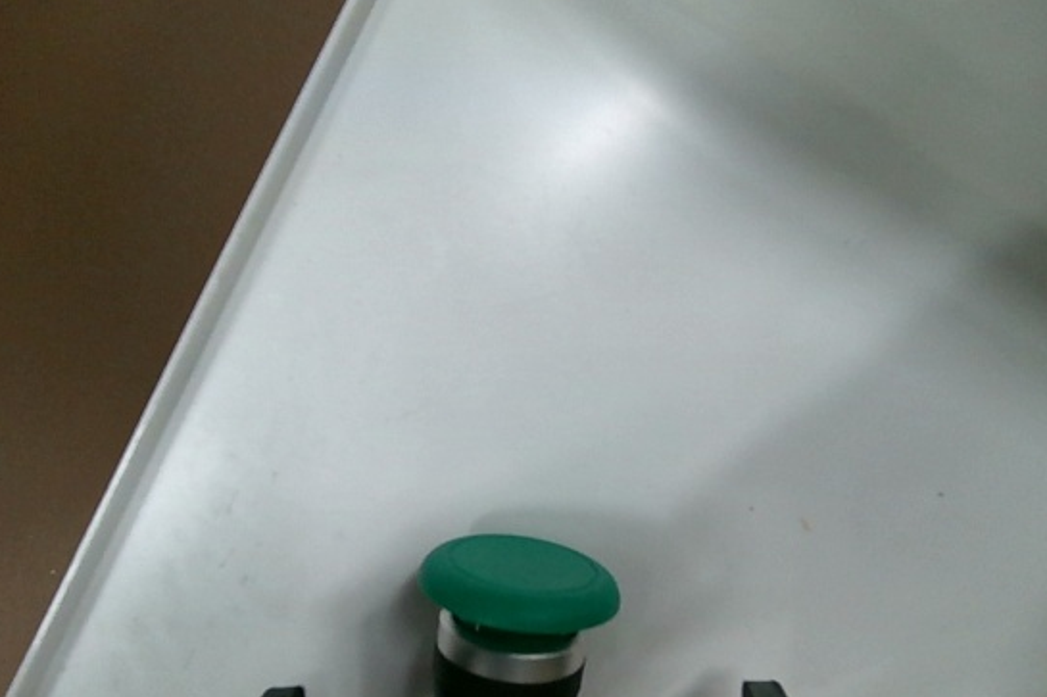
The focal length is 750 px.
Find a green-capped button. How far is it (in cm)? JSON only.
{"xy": [508, 582], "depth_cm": 14.9}
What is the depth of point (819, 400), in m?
0.178
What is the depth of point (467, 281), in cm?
17.4
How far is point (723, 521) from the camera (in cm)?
18.1
